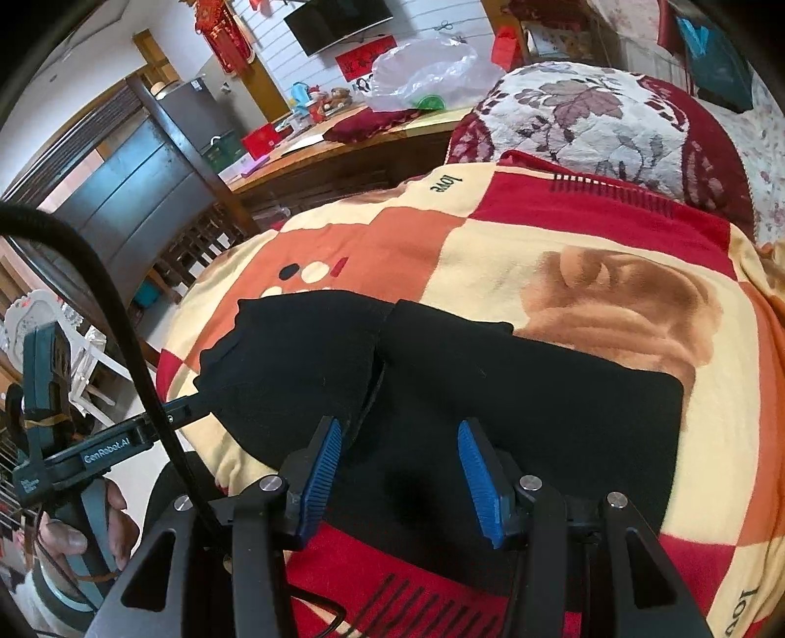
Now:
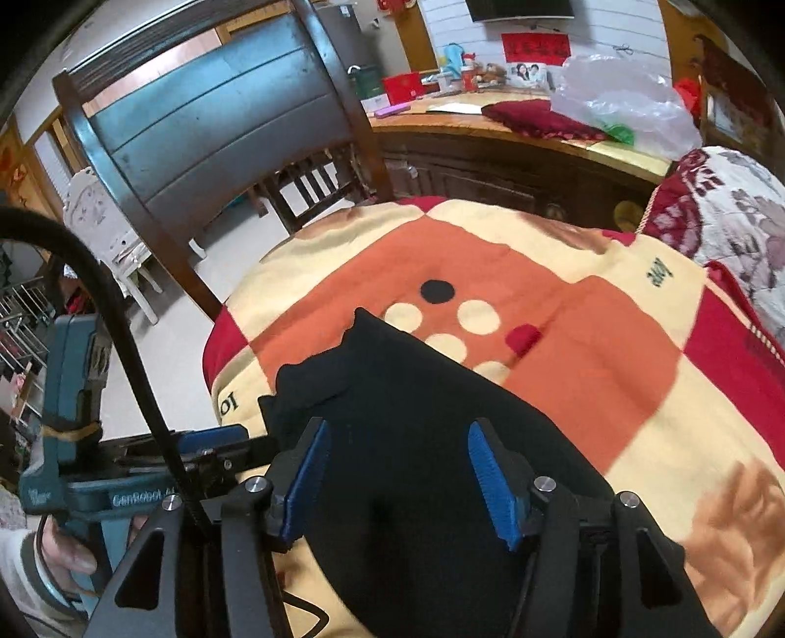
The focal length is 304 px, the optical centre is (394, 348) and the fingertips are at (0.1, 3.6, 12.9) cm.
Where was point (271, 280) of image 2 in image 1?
[188, 316]
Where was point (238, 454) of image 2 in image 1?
[178, 409]
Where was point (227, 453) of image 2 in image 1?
[170, 410]
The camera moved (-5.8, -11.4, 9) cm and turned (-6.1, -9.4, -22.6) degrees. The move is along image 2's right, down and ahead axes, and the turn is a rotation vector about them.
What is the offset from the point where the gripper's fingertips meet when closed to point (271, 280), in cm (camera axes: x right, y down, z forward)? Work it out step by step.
Same point in image 1: (188, 316)
Lens distortion: too large to triangulate
Depth by eye ≈ 31.8 cm
Right of the camera ≈ -13.9 cm
Down from the camera ≈ -7.7 cm
From the fingertips = (right, down, depth) - fingertips = (-13.9, -7.7, 31.8) - (0.1, 3.6, 12.9) = (-14.0, -11.3, 18.9) cm
If I closed now, would that point be between the fingertips? no
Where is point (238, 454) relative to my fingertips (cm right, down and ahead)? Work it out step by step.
Same point in image 1: (178, 409)
Lens distortion: too large to triangulate
Depth by eye ≈ 14.9 cm
Right of the camera ≈ -8.9 cm
Down from the camera ≈ 6.0 cm
From the fingertips = (right, down, depth) - fingertips = (-8.9, 6.0, 14.9) - (0.1, 3.6, 12.9) = (-9.0, 2.4, 2.0) cm
If I closed now, would that point be between the fingertips? no
